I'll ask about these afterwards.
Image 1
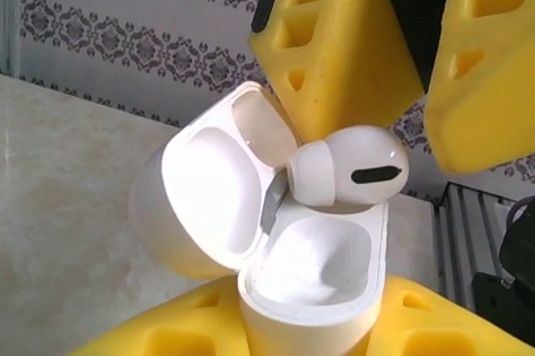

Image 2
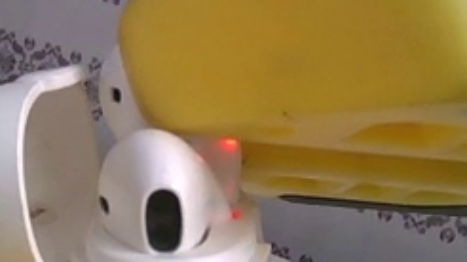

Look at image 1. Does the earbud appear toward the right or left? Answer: Right
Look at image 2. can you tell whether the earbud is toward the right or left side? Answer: Left
